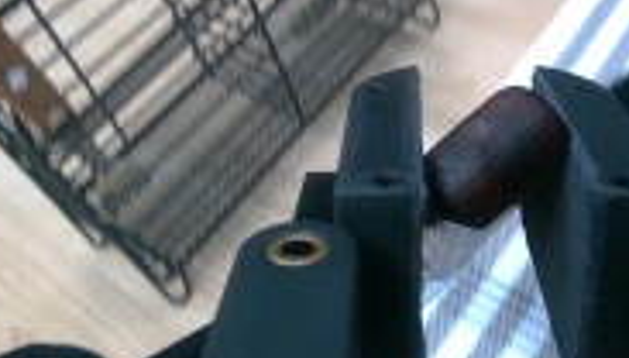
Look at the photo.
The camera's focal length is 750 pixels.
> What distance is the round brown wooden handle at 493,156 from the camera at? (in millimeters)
88 millimeters.
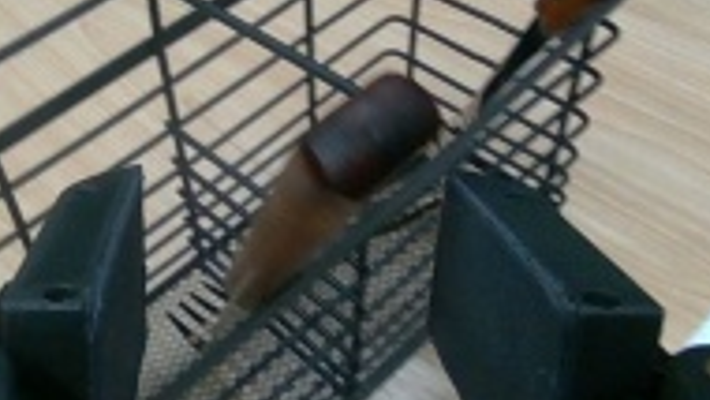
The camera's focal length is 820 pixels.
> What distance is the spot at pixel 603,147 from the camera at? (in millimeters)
367 millimeters.
